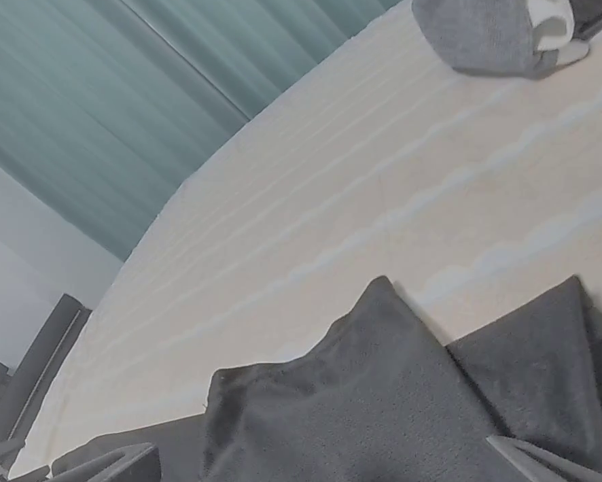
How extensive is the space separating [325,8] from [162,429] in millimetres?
1534

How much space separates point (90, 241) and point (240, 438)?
2.737 metres

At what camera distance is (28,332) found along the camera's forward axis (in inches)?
77.59

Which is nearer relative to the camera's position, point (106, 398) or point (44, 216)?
point (106, 398)

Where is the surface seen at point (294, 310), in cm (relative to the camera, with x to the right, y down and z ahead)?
(-0.5, 5.0, 25.3)

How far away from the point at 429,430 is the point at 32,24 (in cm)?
229.2

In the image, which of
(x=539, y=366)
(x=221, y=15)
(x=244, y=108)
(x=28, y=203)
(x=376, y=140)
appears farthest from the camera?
(x=28, y=203)

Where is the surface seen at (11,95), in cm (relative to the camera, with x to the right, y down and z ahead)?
(-173.4, -90.4, 169.2)

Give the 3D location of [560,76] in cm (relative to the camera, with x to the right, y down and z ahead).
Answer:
(18.5, -12.2, 20.7)

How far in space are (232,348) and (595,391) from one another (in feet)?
0.830

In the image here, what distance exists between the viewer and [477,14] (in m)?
0.251

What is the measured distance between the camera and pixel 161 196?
210.9 cm

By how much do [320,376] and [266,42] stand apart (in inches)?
61.84

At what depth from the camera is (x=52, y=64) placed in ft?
5.163

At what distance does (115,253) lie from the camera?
2559 millimetres

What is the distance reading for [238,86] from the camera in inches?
62.36

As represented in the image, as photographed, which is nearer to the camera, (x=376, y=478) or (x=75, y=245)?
(x=376, y=478)

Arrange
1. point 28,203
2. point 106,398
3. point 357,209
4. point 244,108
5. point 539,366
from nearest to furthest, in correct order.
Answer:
point 539,366 < point 357,209 < point 106,398 < point 244,108 < point 28,203

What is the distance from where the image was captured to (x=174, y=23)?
141.3 centimetres

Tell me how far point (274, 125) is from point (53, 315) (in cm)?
212.1

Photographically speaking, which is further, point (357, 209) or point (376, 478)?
point (357, 209)

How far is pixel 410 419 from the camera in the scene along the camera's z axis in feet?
0.426

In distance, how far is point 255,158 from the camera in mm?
735
